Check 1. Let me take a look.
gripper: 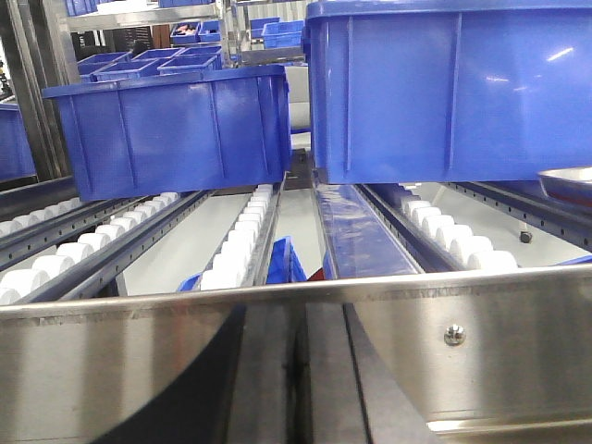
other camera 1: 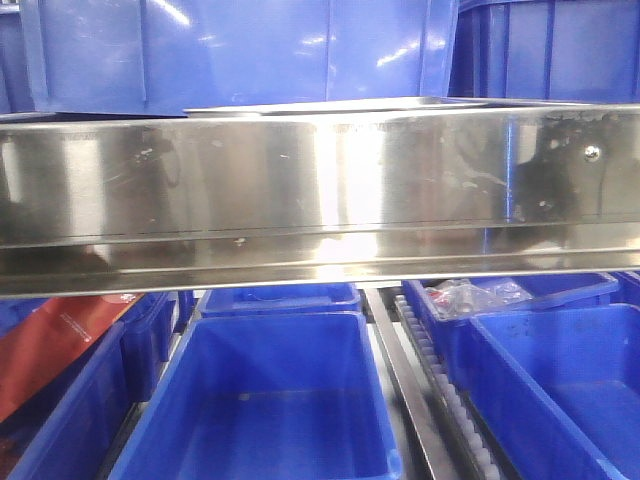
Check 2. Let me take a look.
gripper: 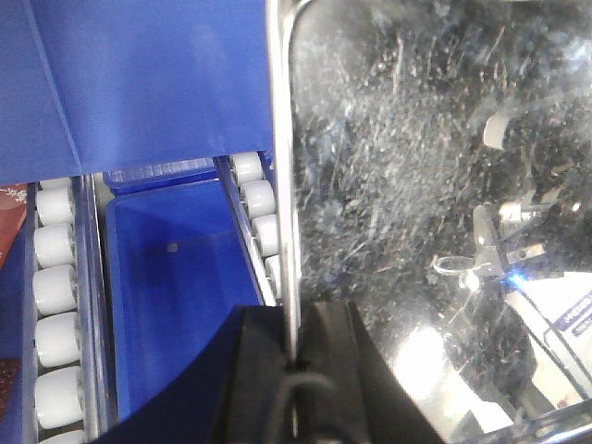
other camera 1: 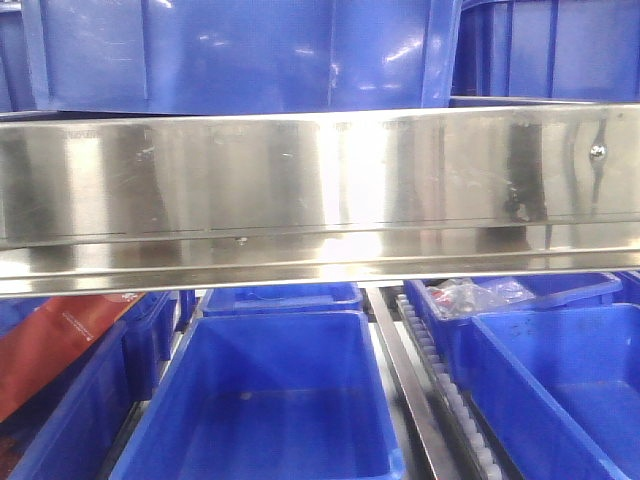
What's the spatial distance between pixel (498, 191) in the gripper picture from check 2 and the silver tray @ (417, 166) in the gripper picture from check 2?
Pixel (498, 191) in the gripper picture from check 2 and the silver tray @ (417, 166) in the gripper picture from check 2 sit about 0.037 m from each other.

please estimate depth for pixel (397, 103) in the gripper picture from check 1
The camera is separated from pixel (397, 103) in the gripper picture from check 1 by 0.464 m.

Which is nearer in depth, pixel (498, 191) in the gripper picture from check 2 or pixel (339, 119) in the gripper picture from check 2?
Weighing pixel (498, 191) in the gripper picture from check 2 against pixel (339, 119) in the gripper picture from check 2 for camera distance, the nearer is pixel (339, 119) in the gripper picture from check 2.

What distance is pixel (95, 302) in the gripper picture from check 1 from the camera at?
Relative to the camera, pixel (95, 302) in the gripper picture from check 1 sits at a depth of 0.199 m.

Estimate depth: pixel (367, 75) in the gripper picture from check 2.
The distance from the camera to pixel (367, 75) in the gripper picture from check 2 comes out to 0.133 m.

